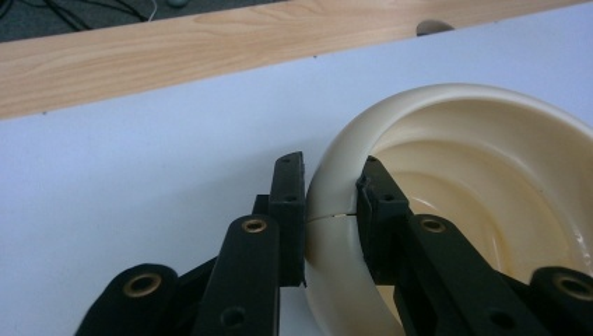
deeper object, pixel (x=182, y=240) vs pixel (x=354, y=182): pixel (x=182, y=240)
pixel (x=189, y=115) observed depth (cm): 21.4
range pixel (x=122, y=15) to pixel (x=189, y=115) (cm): 119.9
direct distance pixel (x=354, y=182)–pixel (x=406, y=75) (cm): 19.5
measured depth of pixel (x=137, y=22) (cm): 112.1
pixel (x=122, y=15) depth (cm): 112.4
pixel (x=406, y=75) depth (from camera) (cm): 25.6
